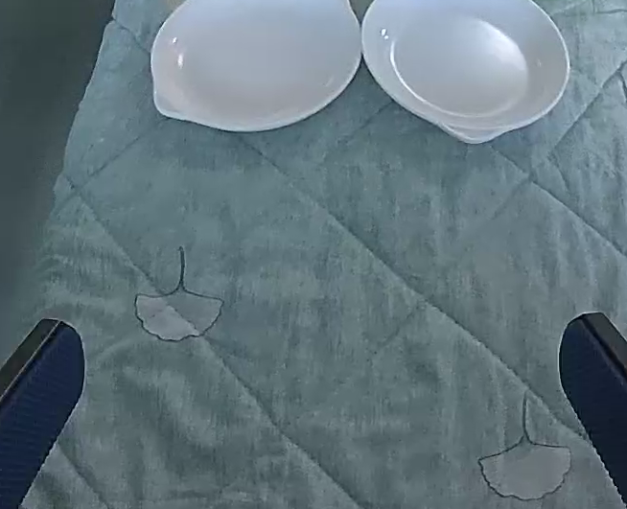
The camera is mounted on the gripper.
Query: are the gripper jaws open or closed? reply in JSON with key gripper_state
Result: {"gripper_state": "open"}
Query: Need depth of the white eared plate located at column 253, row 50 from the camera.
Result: ~42.6cm
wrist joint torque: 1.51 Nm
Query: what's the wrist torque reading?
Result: The wrist joint torque reads 1.51 Nm.
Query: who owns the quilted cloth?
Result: Can't tell who owns it from a photo.
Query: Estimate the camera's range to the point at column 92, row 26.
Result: ~107.8cm
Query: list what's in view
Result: Two white dishes, a teal quilted cloth with leaf designs, and two dark gripper fingers.
